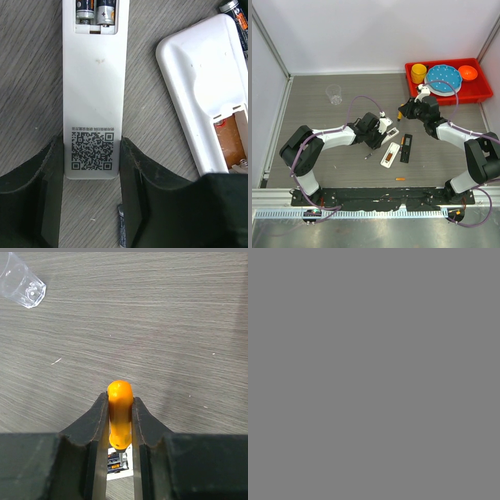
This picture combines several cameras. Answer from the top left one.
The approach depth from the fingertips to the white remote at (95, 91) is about 0.007 meters.
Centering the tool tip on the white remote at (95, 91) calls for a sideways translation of 0.002 meters to the right.
